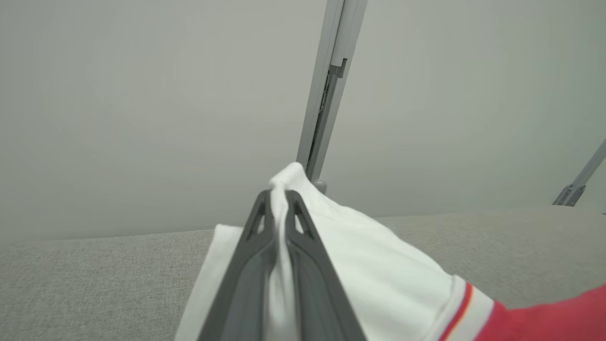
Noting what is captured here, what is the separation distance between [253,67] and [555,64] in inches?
28.92

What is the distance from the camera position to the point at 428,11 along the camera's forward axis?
1.669 ft

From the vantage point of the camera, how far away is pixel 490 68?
617 mm

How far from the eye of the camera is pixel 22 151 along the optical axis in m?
0.41

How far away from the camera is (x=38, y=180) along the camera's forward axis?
44.4 centimetres

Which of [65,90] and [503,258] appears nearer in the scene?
[503,258]

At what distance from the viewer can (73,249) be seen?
22.9 centimetres

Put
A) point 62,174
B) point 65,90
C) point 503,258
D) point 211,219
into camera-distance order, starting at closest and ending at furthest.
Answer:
1. point 503,258
2. point 65,90
3. point 62,174
4. point 211,219

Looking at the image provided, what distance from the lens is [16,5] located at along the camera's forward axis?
0.33 metres

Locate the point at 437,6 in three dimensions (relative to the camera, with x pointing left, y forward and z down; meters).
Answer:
(-0.251, 0.509, -0.305)

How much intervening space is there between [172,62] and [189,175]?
21.4 cm

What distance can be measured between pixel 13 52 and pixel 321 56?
1.577ft

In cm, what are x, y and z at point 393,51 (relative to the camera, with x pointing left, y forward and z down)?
(-17.6, 53.0, -23.0)

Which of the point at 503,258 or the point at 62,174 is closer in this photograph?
the point at 503,258

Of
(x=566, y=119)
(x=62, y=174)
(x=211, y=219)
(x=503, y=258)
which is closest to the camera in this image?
(x=503, y=258)

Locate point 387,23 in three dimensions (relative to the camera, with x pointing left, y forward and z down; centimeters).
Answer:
(-15.4, 49.9, -26.8)

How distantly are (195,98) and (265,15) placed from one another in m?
0.18

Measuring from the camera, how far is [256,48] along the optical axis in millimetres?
455

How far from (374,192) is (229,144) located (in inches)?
15.57

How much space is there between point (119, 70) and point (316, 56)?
33.0cm

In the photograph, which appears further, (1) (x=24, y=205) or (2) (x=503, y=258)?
(1) (x=24, y=205)

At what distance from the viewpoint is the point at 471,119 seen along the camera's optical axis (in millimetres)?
679

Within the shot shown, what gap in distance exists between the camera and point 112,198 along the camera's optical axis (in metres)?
0.51
